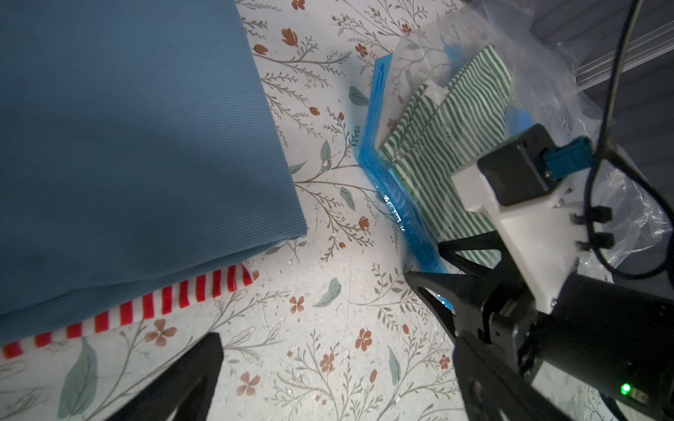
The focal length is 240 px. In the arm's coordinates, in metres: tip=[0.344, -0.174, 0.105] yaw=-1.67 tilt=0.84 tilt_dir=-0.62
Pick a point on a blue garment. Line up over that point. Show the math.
Blue garment: at (148, 189)
Going straight down, the gripper lands at: (277, 311)
Gap right in the picture ≈ -0.078 m
Gap up in the picture ≈ 0.063 m
Picture right, in the arm's axes = (cos(yaw), sin(yaw)) = (cos(-1.67), sin(-1.67)) = (-0.099, -0.995)
Picture up, in the arm's axes = (-sin(yaw), cos(yaw)) = (0.995, -0.099)
Move = gap right · picture right + gap up · picture up = -0.078 · (-0.099, -0.995) + 0.063 · (0.995, -0.099) = (0.070, 0.071) m
Target = tip + move = (0.344, -0.174) + (0.070, 0.071) = (0.414, -0.103) m
Length of the move = √(0.070² + 0.071²) = 0.100 m
Lined up already (within 0.02 m)? 0.100 ≥ 0.02, so no
